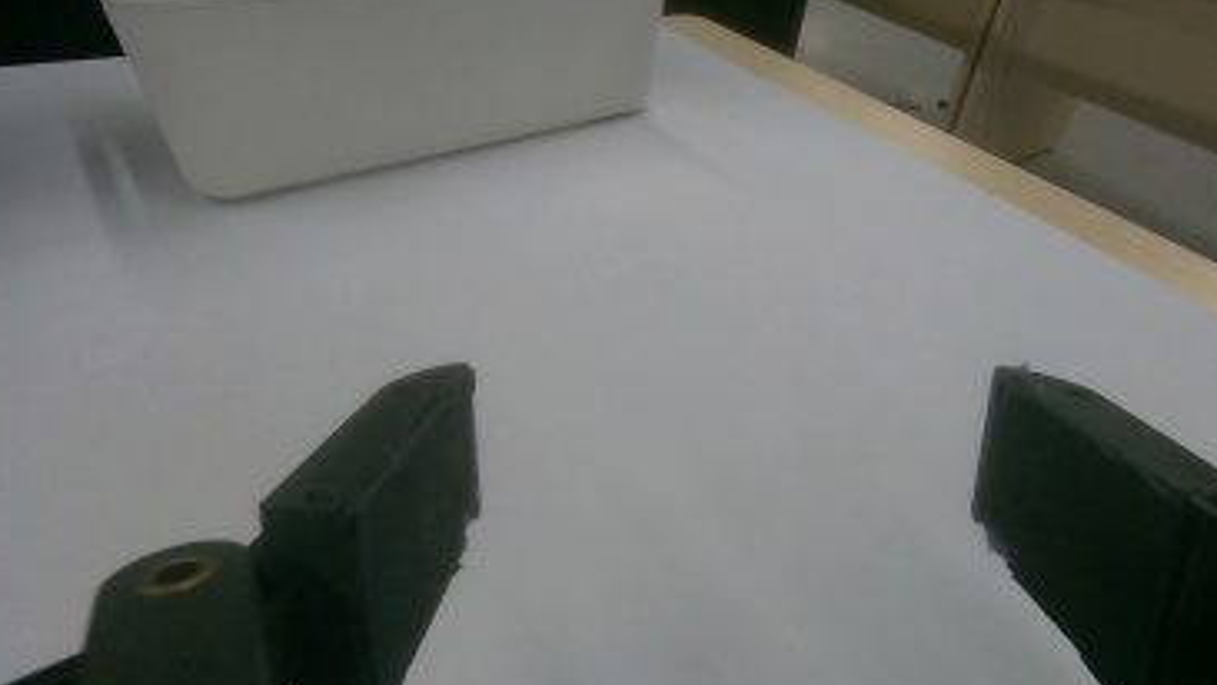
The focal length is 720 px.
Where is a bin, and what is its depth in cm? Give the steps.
Position in the image: (370, 61)
Edges: (141, 79), (650, 79)
Apparent span = 650 - 141 = 509 px
Physical span ≈ 25.5 cm
Distance = focal length × physical span / apparent span = 720 × 25.5 / 509 = 36.1 cm
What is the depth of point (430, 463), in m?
0.079
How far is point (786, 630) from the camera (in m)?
0.205
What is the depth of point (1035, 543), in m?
0.087
